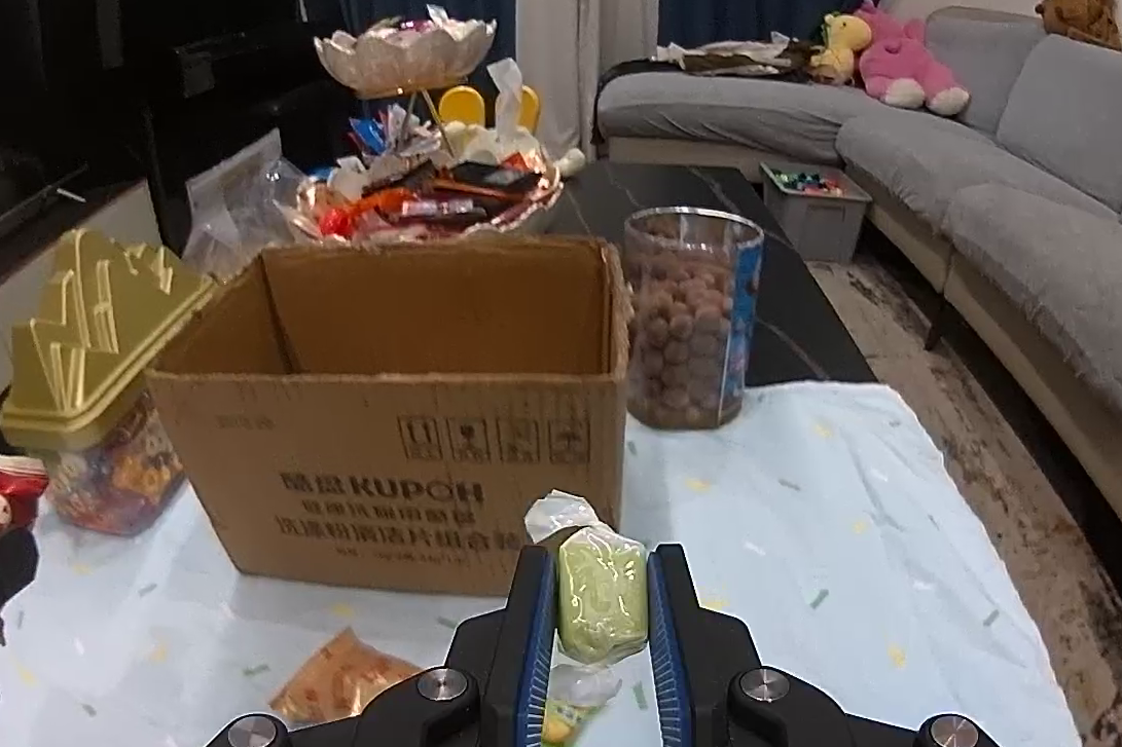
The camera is 0.286 m above the work surface.
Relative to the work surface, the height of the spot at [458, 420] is 0.128 m.
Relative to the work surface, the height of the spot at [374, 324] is 0.095 m.
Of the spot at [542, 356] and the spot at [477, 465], the spot at [477, 465] is higher.
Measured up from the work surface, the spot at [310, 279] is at 0.129 m.
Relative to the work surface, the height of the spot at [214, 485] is 0.081 m.
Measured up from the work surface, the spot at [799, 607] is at 0.000 m.
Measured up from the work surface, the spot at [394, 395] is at 0.141 m.
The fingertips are 0.181 m off the work surface.
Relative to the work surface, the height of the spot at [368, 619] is 0.000 m.
